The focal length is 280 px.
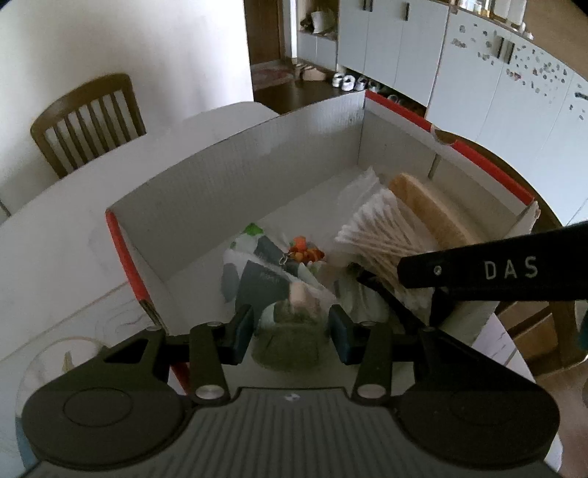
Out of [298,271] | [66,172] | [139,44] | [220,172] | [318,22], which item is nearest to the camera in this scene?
[298,271]

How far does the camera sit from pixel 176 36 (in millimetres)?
733

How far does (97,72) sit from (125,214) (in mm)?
952

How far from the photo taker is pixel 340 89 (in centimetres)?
204.2

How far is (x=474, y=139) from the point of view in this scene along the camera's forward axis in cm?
133.8

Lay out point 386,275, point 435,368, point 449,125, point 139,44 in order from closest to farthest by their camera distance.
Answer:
1. point 435,368
2. point 386,275
3. point 139,44
4. point 449,125

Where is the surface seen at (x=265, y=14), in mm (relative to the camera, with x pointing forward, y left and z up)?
(1966, 239, 2256)

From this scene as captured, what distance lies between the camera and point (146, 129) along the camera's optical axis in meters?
0.954

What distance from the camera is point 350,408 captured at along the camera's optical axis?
0.052 meters

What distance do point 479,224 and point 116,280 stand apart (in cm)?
37.1

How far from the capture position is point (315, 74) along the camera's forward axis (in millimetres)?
2117

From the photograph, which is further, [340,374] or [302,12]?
[302,12]

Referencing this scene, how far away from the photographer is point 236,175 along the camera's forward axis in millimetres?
227

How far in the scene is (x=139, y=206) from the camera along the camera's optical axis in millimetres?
181

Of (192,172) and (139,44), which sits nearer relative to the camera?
(192,172)

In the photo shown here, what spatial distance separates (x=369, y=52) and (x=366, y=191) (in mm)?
2109

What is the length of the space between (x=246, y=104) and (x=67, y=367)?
1.567 feet

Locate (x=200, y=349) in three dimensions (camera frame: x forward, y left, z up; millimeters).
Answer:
(84, 30, -34)

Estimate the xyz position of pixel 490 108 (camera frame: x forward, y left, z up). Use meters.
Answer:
(1.120, -1.157, 0.796)

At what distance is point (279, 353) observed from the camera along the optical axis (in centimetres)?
13.9

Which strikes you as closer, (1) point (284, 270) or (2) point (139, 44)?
(1) point (284, 270)

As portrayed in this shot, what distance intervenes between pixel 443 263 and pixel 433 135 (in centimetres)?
16.8

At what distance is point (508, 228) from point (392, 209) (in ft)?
0.418
